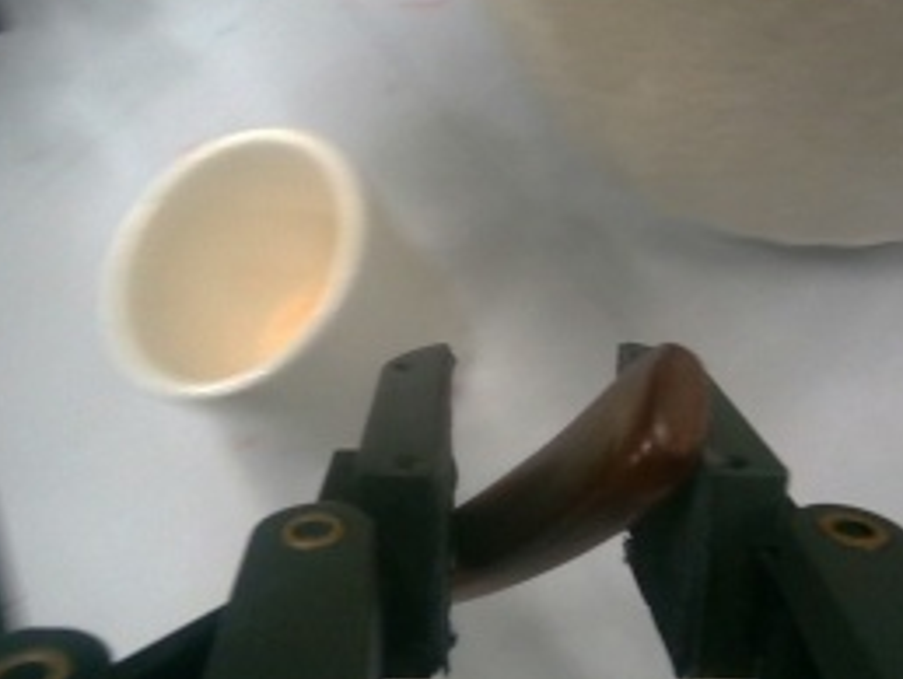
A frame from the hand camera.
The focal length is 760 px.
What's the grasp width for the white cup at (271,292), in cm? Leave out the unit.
5.9
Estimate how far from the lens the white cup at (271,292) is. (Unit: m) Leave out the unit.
0.204
